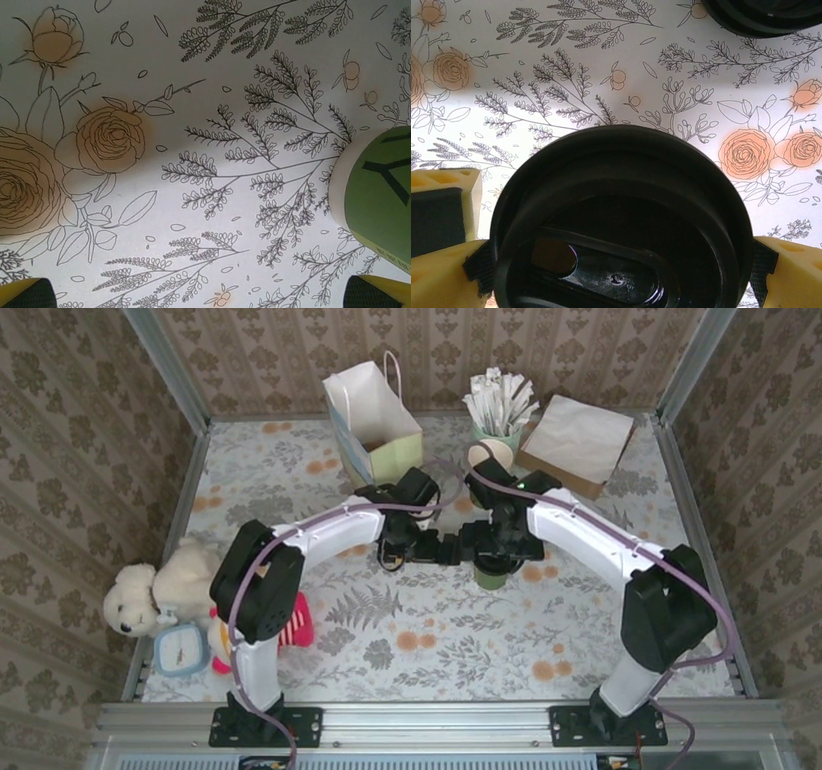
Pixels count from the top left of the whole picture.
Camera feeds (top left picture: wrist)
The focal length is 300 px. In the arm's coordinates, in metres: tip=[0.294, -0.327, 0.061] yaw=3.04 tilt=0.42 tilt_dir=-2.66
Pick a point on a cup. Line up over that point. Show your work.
Cup: pixel (403, 215)
Spot straight below the gripper: (163, 237)
Error right in the picture ≈ 0.083 m
Error up in the picture ≈ 0.014 m
Picture right, in the arm's axes = (cos(yaw), sin(yaw)) = (cos(3.04), sin(3.04)) = (-0.995, 0.101)
Picture up, in the arm's axes = (-sin(yaw), cos(yaw)) = (-0.101, -0.995)
Move = error right × picture right + error up × picture up = 0.083 × (-0.995, 0.101) + 0.014 × (-0.101, -0.995) = (-0.084, -0.006) m
New position = tip + move = (0.294, -0.327) + (-0.084, -0.006) = (0.210, -0.333) m
Length of the move = √((-0.084)² + (-0.006)²) = 0.084 m
Lined up before moving (within 0.02 m)? 0.084 ≥ 0.02, so no
